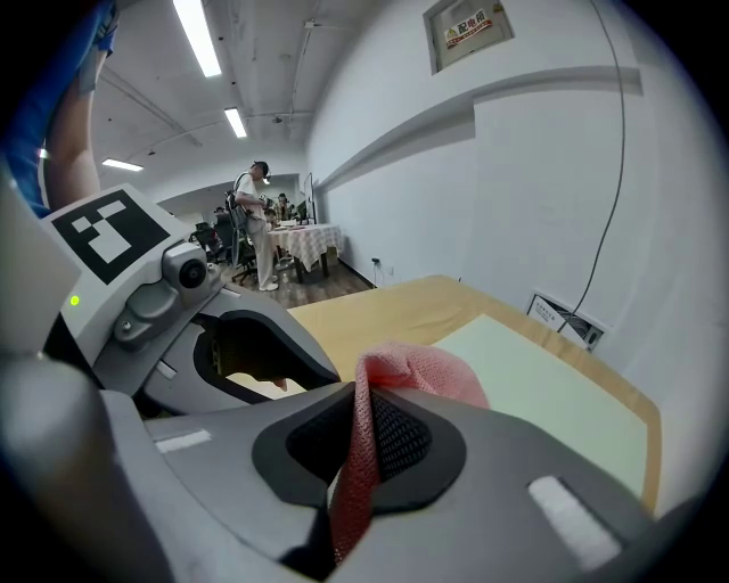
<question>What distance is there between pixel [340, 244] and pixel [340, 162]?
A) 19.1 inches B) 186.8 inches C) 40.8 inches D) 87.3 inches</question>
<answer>C) 40.8 inches</answer>
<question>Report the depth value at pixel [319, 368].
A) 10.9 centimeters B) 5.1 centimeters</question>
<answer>A) 10.9 centimeters</answer>
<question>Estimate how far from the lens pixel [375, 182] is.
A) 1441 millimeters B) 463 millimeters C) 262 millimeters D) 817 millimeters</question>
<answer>A) 1441 millimeters</answer>
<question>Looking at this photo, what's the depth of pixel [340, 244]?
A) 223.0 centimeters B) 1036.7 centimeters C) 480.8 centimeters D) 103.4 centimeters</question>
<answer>A) 223.0 centimeters</answer>
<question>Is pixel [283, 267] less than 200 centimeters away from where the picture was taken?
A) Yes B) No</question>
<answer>B) No</answer>
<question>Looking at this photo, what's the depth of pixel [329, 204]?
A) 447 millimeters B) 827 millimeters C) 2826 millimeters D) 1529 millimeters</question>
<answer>C) 2826 millimeters</answer>
